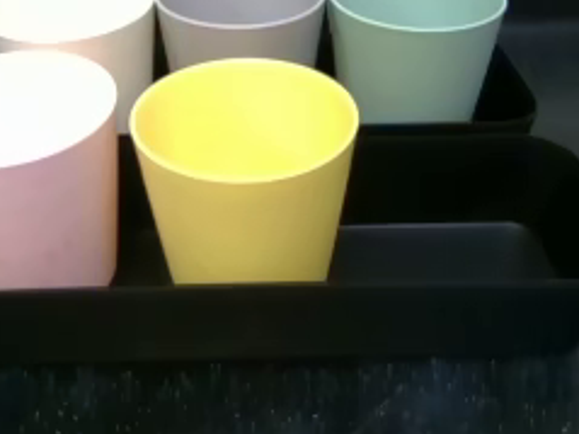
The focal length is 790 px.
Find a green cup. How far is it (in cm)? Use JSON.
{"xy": [413, 8], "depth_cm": 36.2}
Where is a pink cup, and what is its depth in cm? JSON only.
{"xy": [6, 120], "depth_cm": 29.7}
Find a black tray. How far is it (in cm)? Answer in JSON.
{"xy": [509, 204], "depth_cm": 33.7}
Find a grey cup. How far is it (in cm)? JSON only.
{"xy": [241, 6], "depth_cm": 37.1}
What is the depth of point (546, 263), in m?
0.323
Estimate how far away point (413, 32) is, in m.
0.314
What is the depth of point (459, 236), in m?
0.341
